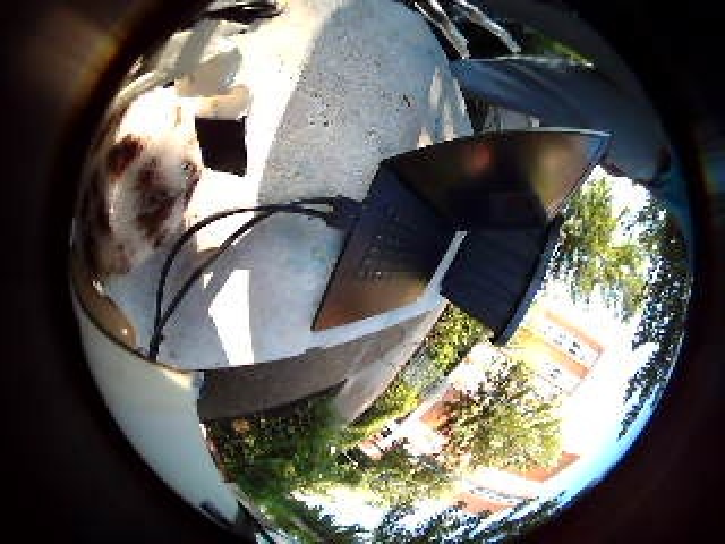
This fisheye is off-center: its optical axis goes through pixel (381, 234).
distance from camera to the open dark laptop at (454,227)? Answer: The open dark laptop at (454,227) sits about 0.426 meters away.
How far into the scene is the spot at pixel (254,119), counting from the camera? Answer: I'd estimate 0.086 meters.
Compare the depth of the spot at pixel (241,252) and the spot at pixel (447,128); which is closer to the camera? Answer: Pretty sure it's the spot at pixel (241,252).
What distance is the spot at pixel (306,162) from the camera at? Answer: About 0.132 meters from the camera.
the depth at the spot at pixel (402,381)? Answer: The spot at pixel (402,381) sits about 3.948 meters away.
